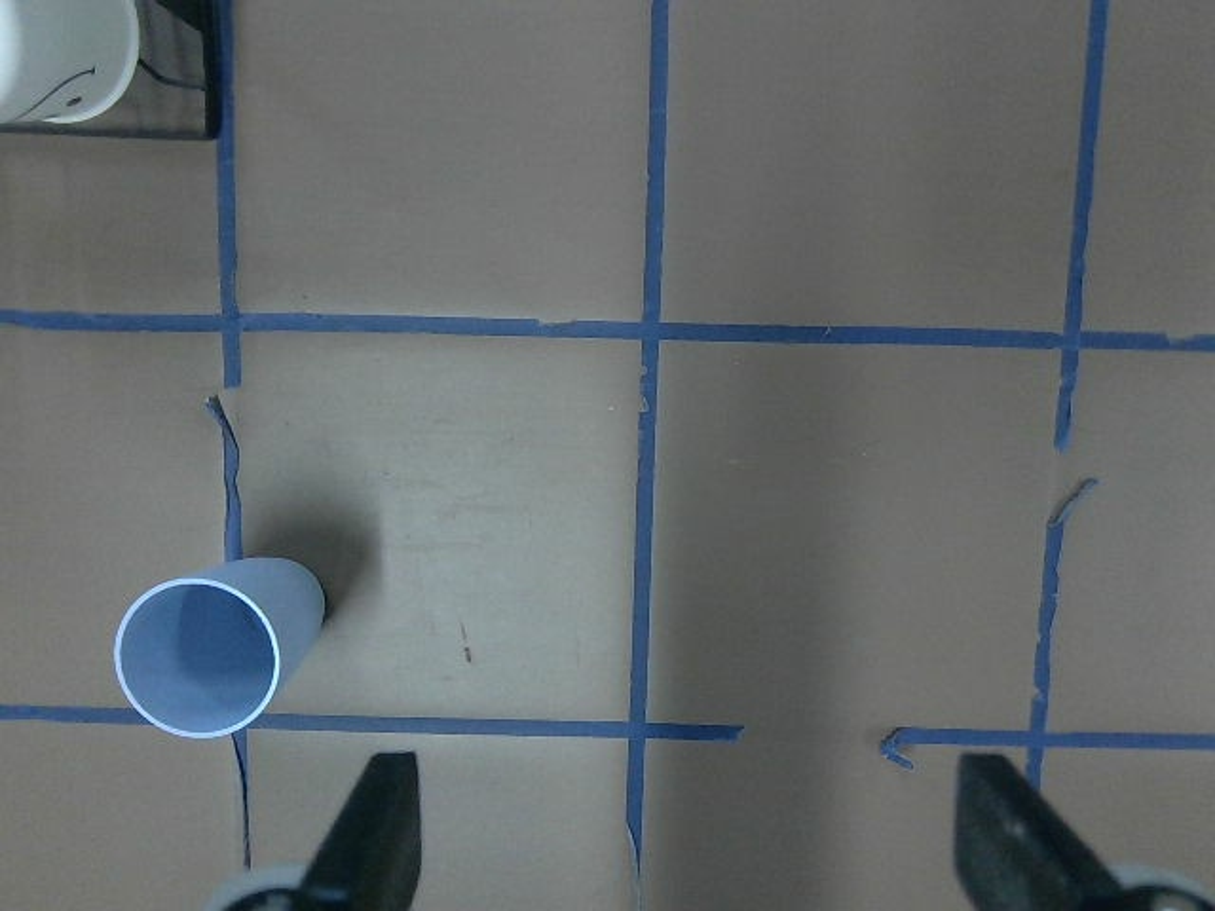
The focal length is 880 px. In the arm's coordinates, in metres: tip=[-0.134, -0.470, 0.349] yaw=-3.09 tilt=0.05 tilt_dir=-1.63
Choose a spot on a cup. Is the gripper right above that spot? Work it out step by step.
Cup: at (209, 644)
Going straight down, the gripper lands at: (636, 516)
Error right in the image ≈ -0.240 m
Error up in the image ≈ -0.063 m
Image right, in the arm's axes = (cos(yaw), sin(yaw)) = (cos(-3.09), sin(-3.09)) = (-0.999, -0.052)
Image up, in the arm's axes = (-sin(yaw), cos(yaw)) = (0.052, -0.999)
Move = error right × image right + error up × image up = -0.240 × (-0.999, -0.052) + (-0.063) × (0.052, -0.999) = (0.236, 0.075) m
Target = tip + move = (-0.134, -0.470) + (0.236, 0.075) = (0.102, -0.395) m
Length of the move = √(0.236² + 0.075²) = 0.248 m
Lined up (within 0.02 m)? 0.248 ≥ 0.02, so no
